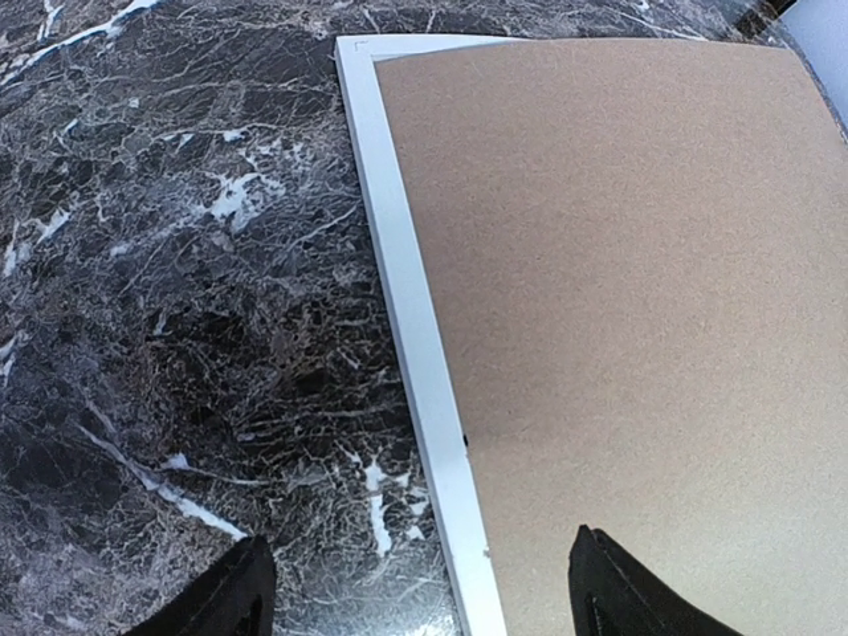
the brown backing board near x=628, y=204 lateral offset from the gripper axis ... right: 0.11 metres
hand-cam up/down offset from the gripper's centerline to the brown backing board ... up: 0.06 metres
